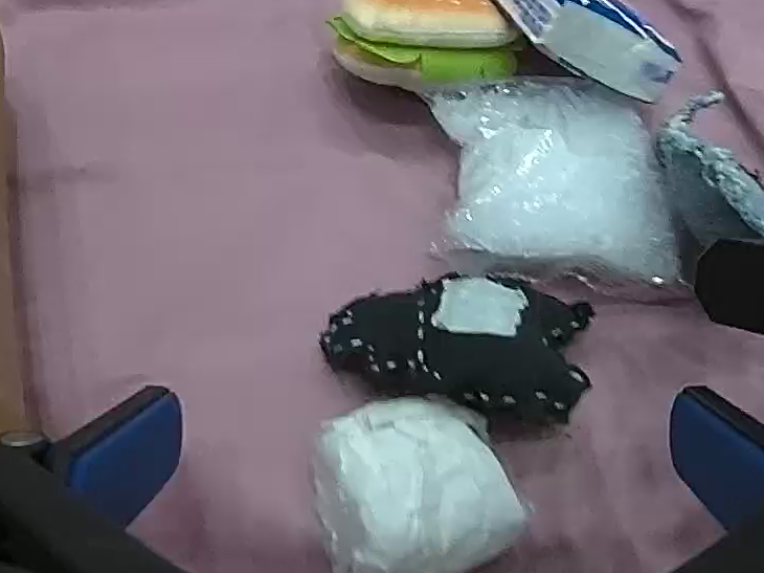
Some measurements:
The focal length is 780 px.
1. If the robot picked up the black patch toy and carried it over to the white wad, would it move up or down in the image?
Options: down | up
down
2. The blue tissue pack is the target. Which way does the toy burger have to move in the image to reach it, right or left?
Options: left | right
right
3. Is the blue tissue pack sitting left or right of the white wad in the photo?
Options: left | right
right
4. Picture-wise, does getting the blue tissue pack to the black patch toy require moving it down or up?
Options: down | up
down
